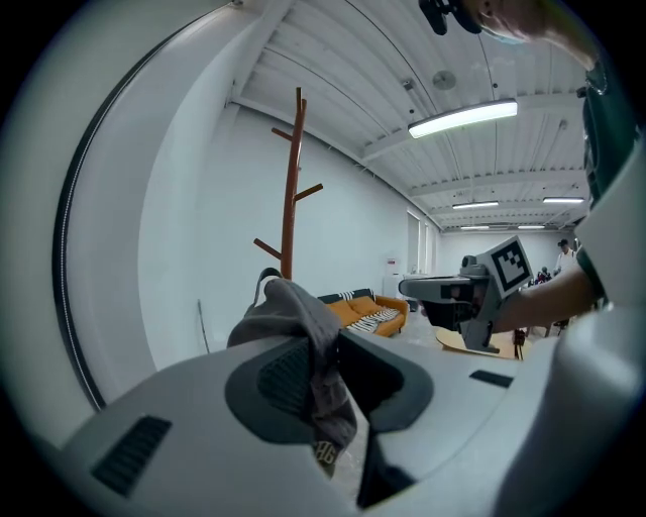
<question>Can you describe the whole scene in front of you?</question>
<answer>You are in a big, bright room with white walls and long lights on a white ceiling. A dark grey cloth item hangs between your gripper's dark fingers, near a brown wooden stand with pegs. Further back there is an orange sofa with striped black and white fabric on it, and a person's arm reaches in from the right beside another gripper-like device.</answer>
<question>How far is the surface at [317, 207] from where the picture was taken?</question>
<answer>1.75 m</answer>
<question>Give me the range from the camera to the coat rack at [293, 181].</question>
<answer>0.41 m</answer>
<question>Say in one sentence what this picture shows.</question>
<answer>A gripper holds a dark grey piece of fabric in a large white room, with a wooden coat rack standing behind it and a person's arm at the right.</answer>
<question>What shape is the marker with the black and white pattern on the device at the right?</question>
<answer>It is square.</answer>
